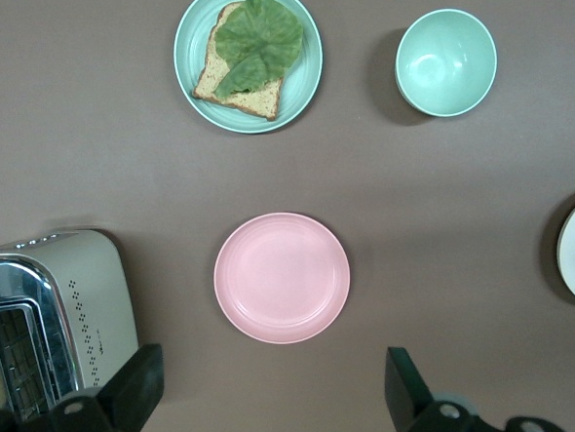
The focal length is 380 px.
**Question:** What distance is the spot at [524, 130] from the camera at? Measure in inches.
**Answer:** The spot at [524, 130] sits about 21.7 in away.

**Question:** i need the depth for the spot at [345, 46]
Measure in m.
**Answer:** 0.533 m, roughly.

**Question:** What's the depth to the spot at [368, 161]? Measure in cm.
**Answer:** Somewhere near 55.3 cm.

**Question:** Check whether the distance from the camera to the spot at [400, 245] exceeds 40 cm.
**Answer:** yes

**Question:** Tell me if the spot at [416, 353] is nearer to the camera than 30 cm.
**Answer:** no

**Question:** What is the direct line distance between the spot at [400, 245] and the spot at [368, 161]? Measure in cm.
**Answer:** About 13.6 cm.

